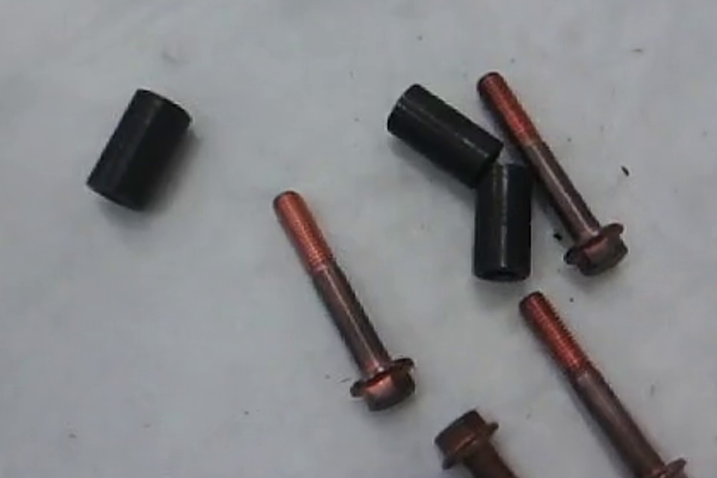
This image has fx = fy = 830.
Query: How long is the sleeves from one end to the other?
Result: about 35 millimeters
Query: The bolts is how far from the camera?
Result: about 245 millimeters
